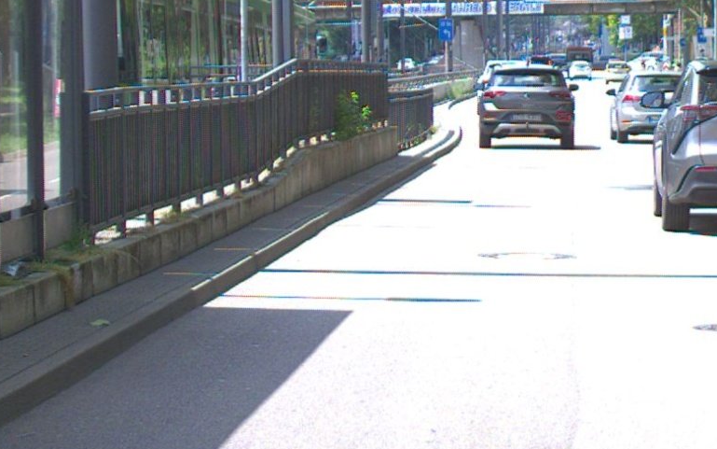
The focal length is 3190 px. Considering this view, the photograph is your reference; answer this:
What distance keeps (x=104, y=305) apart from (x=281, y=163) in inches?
441

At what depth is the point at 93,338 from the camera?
1609 cm

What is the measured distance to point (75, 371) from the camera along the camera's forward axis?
14.3 m

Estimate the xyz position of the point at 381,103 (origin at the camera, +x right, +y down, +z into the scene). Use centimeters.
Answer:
(31, -157, 4177)

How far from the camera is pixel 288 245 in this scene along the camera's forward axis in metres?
24.3

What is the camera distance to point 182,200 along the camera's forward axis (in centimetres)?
2230

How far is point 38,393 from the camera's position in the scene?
1340 cm

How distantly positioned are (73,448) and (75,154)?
5.90 meters

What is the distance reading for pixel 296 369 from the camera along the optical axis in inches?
626

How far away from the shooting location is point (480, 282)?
22008 millimetres

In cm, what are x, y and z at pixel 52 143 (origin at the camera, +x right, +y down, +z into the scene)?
(-170, -45, 1786)

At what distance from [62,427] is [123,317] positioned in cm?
426

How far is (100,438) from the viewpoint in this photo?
1270cm

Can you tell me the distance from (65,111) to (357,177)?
1811 cm

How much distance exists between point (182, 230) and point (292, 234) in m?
4.23

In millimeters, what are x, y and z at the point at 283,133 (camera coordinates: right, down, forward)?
(-685, -833, 29270)

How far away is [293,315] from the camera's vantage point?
1899 cm

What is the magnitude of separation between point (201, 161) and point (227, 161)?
1.56m
